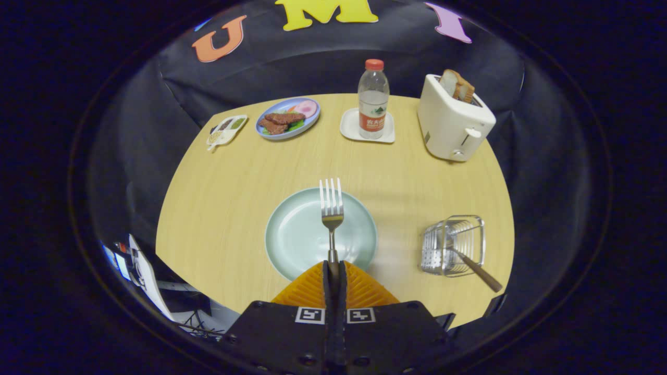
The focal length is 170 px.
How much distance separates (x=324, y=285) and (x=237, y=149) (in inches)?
19.43

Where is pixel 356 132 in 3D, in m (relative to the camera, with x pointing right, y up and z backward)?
(0.045, 0.168, -0.403)

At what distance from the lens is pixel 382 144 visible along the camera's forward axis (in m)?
0.381

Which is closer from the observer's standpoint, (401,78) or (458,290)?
(458,290)

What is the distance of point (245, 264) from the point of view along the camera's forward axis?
10.86 inches

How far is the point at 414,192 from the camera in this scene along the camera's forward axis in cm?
31.8

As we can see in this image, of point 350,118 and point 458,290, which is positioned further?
point 350,118

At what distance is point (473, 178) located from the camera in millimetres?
314

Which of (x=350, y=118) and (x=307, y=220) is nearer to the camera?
(x=307, y=220)

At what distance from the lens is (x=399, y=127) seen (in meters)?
0.404

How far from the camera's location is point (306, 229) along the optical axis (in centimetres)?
29.8

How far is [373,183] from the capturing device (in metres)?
0.336

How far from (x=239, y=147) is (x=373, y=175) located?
402 millimetres

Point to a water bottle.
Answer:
(373,101)

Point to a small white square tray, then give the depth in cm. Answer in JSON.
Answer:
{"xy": [355, 129], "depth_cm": 40.7}

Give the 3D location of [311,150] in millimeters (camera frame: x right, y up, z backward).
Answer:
(-64, 111, -391)

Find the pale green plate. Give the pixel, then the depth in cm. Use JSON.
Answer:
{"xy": [292, 239], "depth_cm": 28.9}

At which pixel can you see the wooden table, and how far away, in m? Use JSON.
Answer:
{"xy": [224, 197], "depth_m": 0.354}

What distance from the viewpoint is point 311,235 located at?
0.293 m

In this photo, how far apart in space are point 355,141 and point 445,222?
293 mm

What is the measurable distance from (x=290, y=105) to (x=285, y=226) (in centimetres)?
44.3

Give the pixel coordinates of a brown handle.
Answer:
(480,273)

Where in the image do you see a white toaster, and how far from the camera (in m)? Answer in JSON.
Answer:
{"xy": [451, 122], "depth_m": 0.234}
